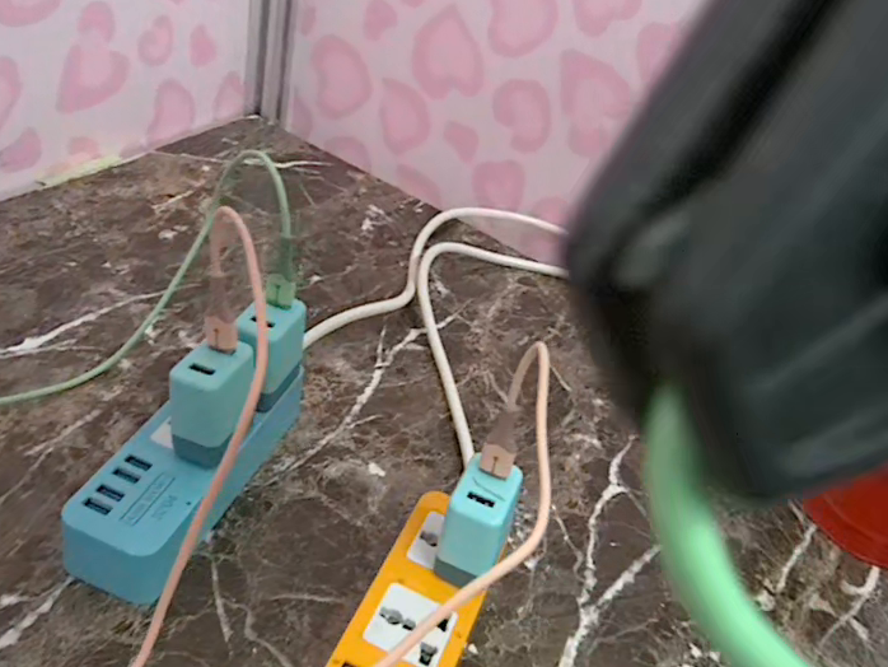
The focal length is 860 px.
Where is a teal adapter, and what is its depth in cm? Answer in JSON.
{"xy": [482, 505], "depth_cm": 37.8}
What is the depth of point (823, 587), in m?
0.503
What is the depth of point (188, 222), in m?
0.639
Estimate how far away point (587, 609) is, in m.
0.450
